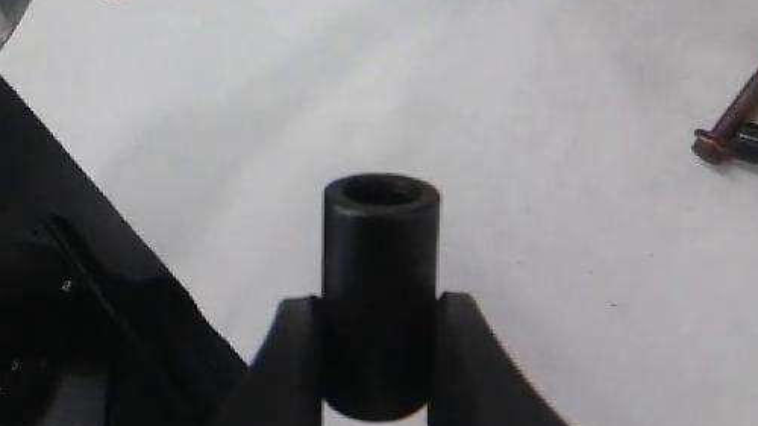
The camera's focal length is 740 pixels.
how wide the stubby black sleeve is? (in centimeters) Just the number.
1.7

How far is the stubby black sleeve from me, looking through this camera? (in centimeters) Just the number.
10.6

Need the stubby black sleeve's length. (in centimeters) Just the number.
3.8

